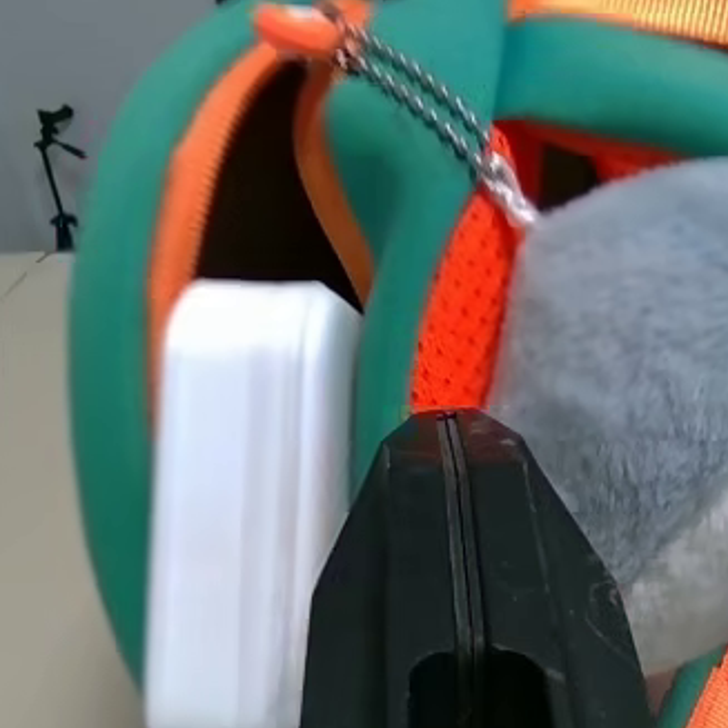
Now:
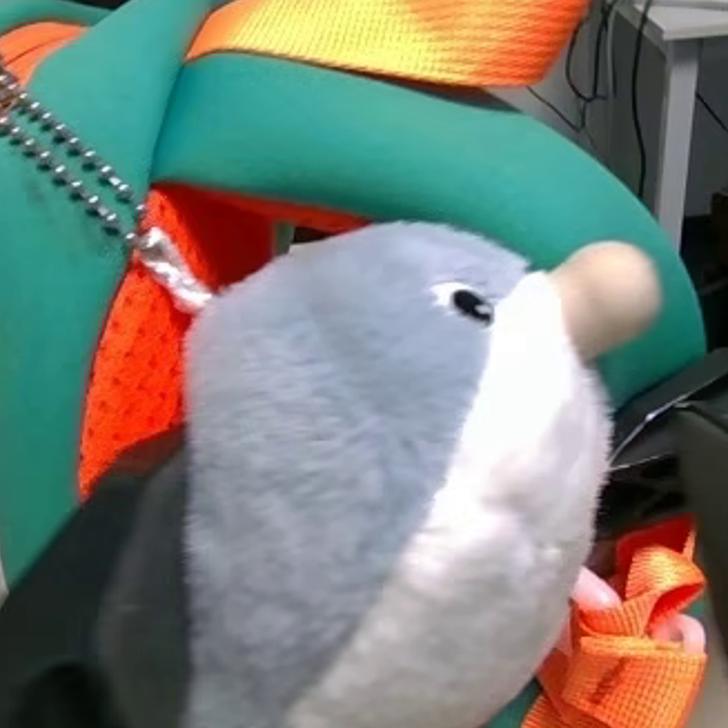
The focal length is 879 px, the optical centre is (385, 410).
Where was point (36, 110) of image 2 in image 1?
[390, 53]
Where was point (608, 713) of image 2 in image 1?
out of view
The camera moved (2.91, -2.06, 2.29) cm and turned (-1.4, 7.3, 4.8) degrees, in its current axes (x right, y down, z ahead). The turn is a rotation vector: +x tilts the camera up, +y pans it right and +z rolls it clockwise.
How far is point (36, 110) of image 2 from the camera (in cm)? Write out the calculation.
In image 1: (390, 53)
Lens distortion: small
Without the rotation = (390, 53) rotated by (1.4, -7.3, -4.8) degrees = (246, 30)
Parallax in x = 246 - 36 = 210 px
Pixels from centre = 246 - 385 = -139 px
Depth = (focal length * move right - pixels from centre * move ahead) / parallax = (879 * 2.91 - (-139) * 2.29) / 210 = (2557.89 - (-318.31)) / 210 = 2876.2 / 210 = 13.7 cm
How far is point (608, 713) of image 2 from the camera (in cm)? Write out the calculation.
In image 1: out of view, so can't triangulate
Estimated depth: about 17.0 cm
